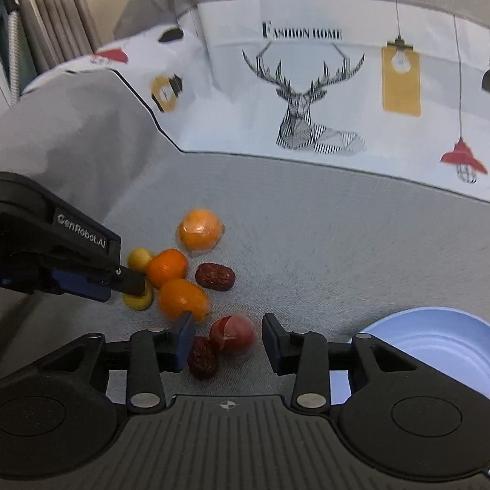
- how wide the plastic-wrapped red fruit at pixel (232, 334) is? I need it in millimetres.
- 30 mm.
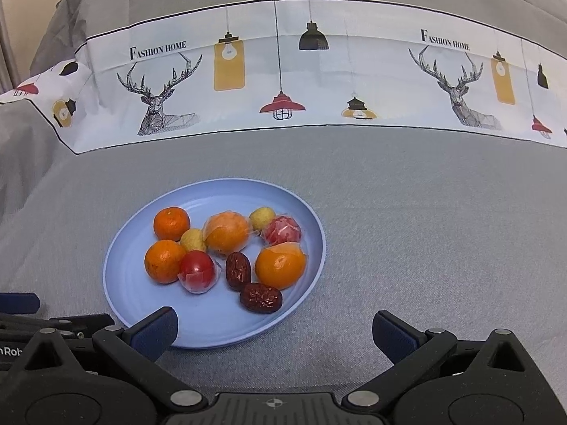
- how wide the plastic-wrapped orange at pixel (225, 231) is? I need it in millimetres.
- 41 mm.
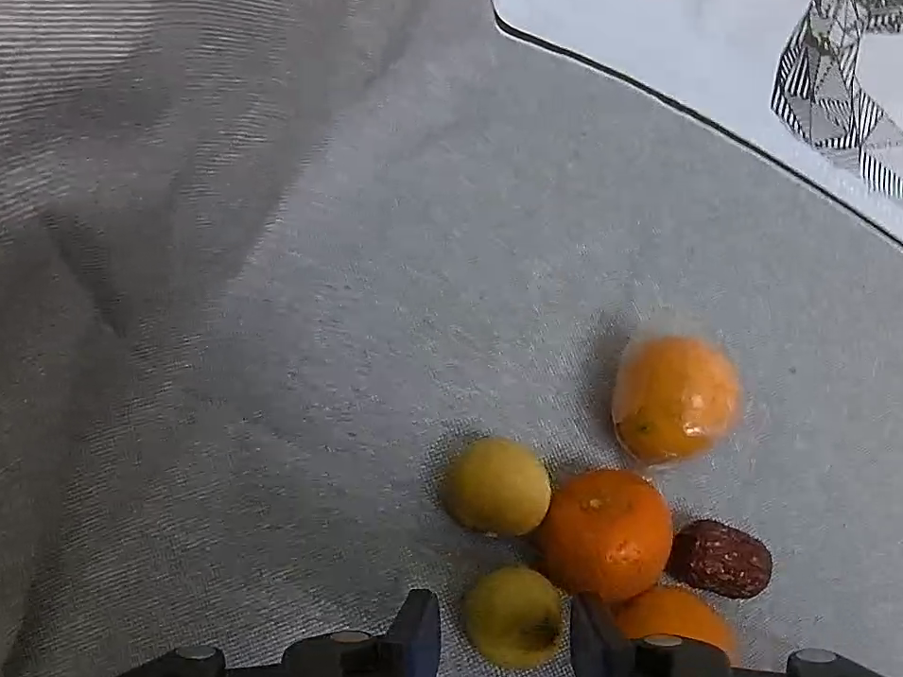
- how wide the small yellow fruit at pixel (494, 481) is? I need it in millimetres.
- 28 mm.
